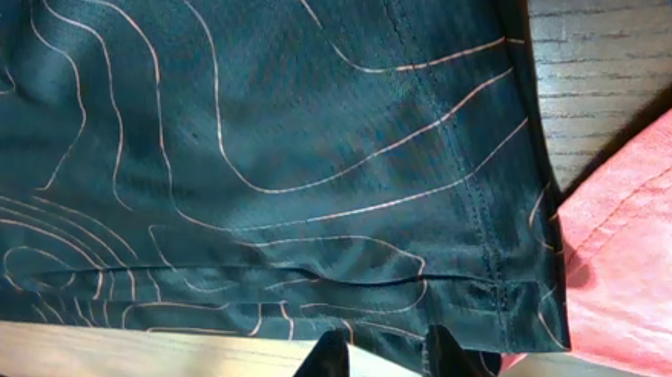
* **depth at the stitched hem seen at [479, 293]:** 6.0 inches.
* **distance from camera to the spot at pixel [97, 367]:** 14.3 inches.
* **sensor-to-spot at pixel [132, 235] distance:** 7.6 inches.
